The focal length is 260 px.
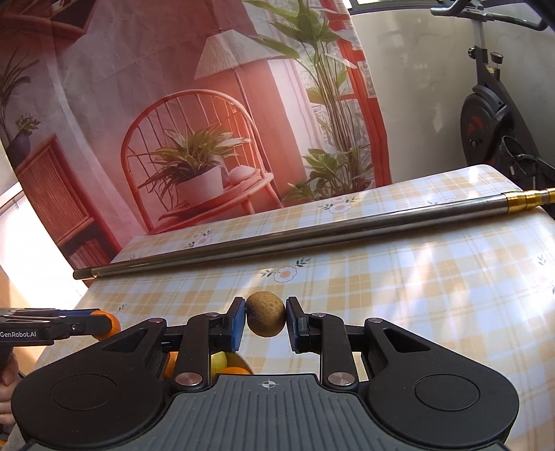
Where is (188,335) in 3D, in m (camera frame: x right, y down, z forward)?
(-0.026, 0.031, 0.081)

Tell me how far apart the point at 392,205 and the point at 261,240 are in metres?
0.21

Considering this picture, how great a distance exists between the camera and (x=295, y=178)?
0.83 meters

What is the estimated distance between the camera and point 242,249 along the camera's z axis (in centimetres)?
38.1

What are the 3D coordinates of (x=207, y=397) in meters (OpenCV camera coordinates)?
(-0.014, 0.036, 0.052)

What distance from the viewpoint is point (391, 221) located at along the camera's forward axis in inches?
11.76

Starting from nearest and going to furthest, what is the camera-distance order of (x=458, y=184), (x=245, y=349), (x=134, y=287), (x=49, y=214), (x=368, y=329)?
(x=368, y=329), (x=245, y=349), (x=458, y=184), (x=134, y=287), (x=49, y=214)

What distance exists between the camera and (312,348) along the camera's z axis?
0.307 feet

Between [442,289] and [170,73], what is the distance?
29.54 inches

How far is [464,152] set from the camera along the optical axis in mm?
953

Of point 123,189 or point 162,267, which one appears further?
point 123,189

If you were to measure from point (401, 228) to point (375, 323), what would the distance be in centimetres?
25.3

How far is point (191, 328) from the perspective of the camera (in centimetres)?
8.7

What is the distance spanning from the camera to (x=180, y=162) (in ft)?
2.22

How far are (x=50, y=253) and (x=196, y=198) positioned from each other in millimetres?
919

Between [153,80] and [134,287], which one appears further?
[153,80]

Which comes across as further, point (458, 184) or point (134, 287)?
point (134, 287)

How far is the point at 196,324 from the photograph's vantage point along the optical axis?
90mm

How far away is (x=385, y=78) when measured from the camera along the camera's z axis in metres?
0.97

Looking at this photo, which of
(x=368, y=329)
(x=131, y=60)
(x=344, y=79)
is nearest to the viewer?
(x=368, y=329)

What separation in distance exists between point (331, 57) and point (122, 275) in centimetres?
87.9

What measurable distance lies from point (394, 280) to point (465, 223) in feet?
0.46

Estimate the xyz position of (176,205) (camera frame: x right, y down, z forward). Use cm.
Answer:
(-26.6, -11.3, 73.2)
